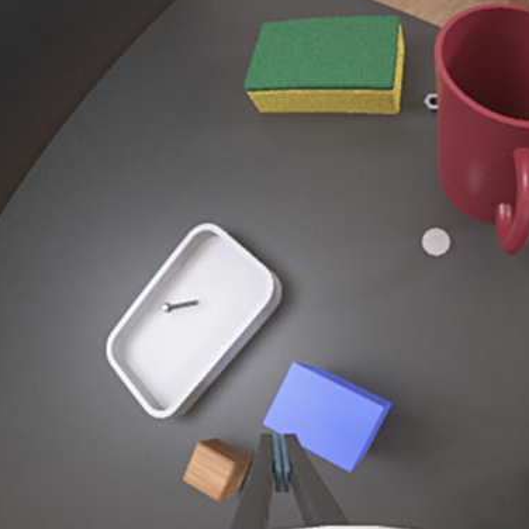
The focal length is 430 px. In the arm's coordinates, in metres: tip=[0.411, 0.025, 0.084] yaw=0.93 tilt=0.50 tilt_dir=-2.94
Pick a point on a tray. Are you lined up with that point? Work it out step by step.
Tray: at (193, 331)
Where the gripper would land: (312, 431)
Offset right in the image: about -0.101 m
Offset up in the image: about 0.062 m
Image right, in the arm's axes = (cos(yaw), sin(yaw)) = (cos(0.93), sin(0.93)) = (0.598, 0.802)
Image up, in the arm's axes = (-sin(yaw), cos(yaw)) = (-0.802, 0.598)
Move = offset right * image right + offset up * image up = -0.101 * (0.598, 0.802) + 0.062 * (-0.802, 0.598) = (-0.110, -0.044) m
Target = tip + move = (0.411, 0.025) + (-0.110, -0.044) = (0.301, -0.019) m
Distance to move = sqrt((-0.110)^2 + (-0.044)^2) = 0.118 m
Lined up (within 0.02 m)? 0.118 >= 0.02, so no
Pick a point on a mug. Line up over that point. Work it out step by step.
Mug: at (517, 85)
Where the gripper would land: (312, 431)
Offset right in the image: about 0.134 m
Offset up in the image: about 0.190 m
Image right, in the arm's axes = (cos(yaw), sin(yaw)) = (cos(0.93), sin(0.93)) = (0.598, 0.802)
Image up, in the arm's axes = (-sin(yaw), cos(yaw)) = (-0.802, 0.598)
Move = offset right * image right + offset up * image up = 0.134 * (0.598, 0.802) + 0.190 * (-0.802, 0.598) = (-0.072, 0.221) m
Target = tip + move = (0.411, 0.025) + (-0.072, 0.221) = (0.339, 0.246) m
Distance to move = sqrt((-0.072)^2 + 0.221^2) = 0.232 m
Lined up to begin with (within 0.02 m)? 0.232 >= 0.02, so no
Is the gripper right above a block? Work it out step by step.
Block: at (327, 414)
Where the gripper would land: (312, 431)
Offset right in the image: about 0.008 m
Offset up in the image: about 0.008 m
Image right, in the arm's axes = (cos(yaw), sin(yaw)) = (cos(0.93), sin(0.93)) = (0.598, 0.802)
Image up, in the arm's axes = (-sin(yaw), cos(yaw)) = (-0.802, 0.598)
Move = offset right * image right + offset up * image up = 0.008 * (0.598, 0.802) + 0.008 * (-0.802, 0.598) = (-0.002, 0.011) m
Target = tip + move = (0.411, 0.025) + (-0.002, 0.011) = (0.409, 0.036) m
Distance to move = sqrt((-0.002)^2 + 0.011^2) = 0.011 m
Lined up (within 0.02 m)? 0.011 < 0.02, so yes
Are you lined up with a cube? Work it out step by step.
Cube: at (217, 469)
Where the gripper would land: (312, 431)
Offset right in the image: about -0.067 m
Offset up in the image: about -0.030 m
Image right, in the arm's axes = (cos(yaw), sin(yaw)) = (cos(0.93), sin(0.93)) = (0.598, 0.802)
Image up, in the arm's axes = (-sin(yaw), cos(yaw)) = (-0.802, 0.598)
Move = offset right * image right + offset up * image up = -0.067 * (0.598, 0.802) + (-0.030) * (-0.802, 0.598) = (-0.016, -0.072) m
Target = tip + move = (0.411, 0.025) + (-0.016, -0.072) = (0.395, -0.047) m
Distance to move = sqrt((-0.016)^2 + (-0.072)^2) = 0.074 m
Lined up (within 0.02 m)? 0.074 >= 0.02, so no
